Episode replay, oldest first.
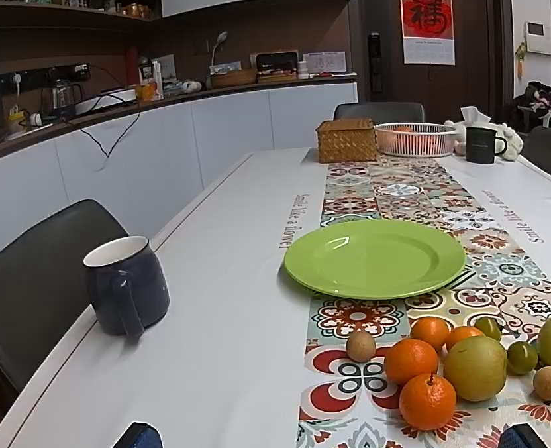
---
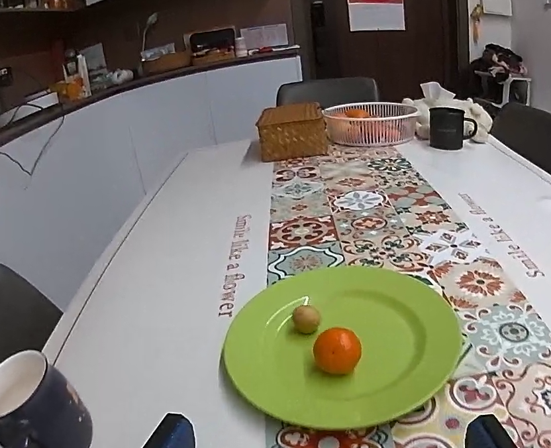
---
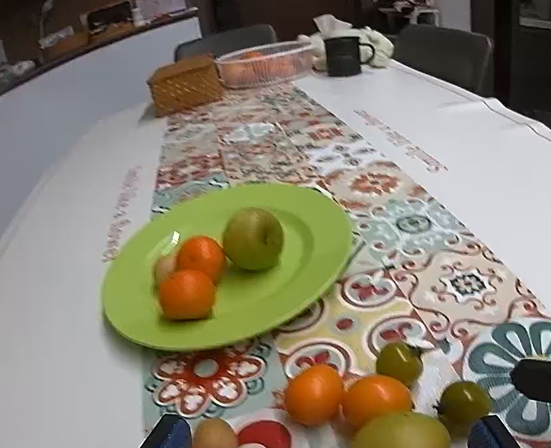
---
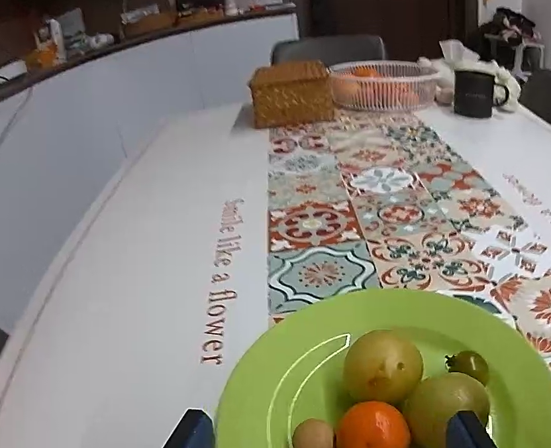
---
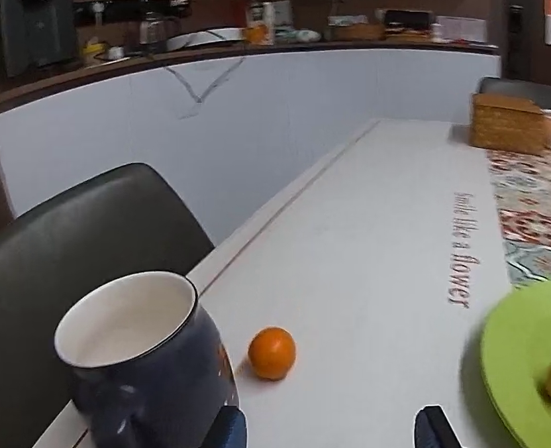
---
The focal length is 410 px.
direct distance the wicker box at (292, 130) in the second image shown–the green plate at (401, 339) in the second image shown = 0.67 m
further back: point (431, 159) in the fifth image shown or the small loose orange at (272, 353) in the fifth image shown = Point (431, 159) in the fifth image shown
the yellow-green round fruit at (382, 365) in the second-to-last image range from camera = 0.21 m
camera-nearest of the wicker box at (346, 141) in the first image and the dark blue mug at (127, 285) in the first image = The dark blue mug
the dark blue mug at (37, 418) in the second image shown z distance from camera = 0.25 m
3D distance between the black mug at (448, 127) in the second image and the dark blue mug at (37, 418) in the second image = 0.95 m
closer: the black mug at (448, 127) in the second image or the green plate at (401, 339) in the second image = The green plate
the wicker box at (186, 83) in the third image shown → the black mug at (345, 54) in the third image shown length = 0.37 m
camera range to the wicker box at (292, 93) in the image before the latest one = 0.77 m
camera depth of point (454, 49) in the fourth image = 0.86 m
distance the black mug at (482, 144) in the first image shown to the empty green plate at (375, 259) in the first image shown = 0.71 m
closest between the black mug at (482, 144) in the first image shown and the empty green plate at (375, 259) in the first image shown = The empty green plate
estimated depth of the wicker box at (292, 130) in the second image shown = 0.94 m
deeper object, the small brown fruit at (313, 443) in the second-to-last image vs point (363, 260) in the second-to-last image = Point (363, 260) in the second-to-last image
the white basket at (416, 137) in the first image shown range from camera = 1.08 m
